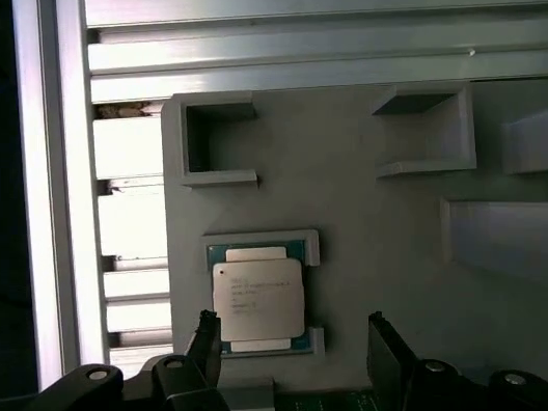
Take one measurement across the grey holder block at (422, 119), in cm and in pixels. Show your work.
Real size: about 3.8 cm
Edges: (420, 83), (426, 172)
Apparent size = sqrt((426 - 420)^2 + (172 - 83)^2) = 89 px
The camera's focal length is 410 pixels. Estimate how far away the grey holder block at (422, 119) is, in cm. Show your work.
Depth = focal length * real size / apparent size = 410 * 3.8 / 89 = 17.5 cm
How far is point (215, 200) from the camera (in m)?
0.208
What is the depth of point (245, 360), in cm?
20.7
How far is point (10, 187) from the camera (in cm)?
101.5
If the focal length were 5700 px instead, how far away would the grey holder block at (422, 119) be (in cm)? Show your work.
Depth = focal length * real size / apparent size = 5700 * 3.8 / 89 = 243.4 cm
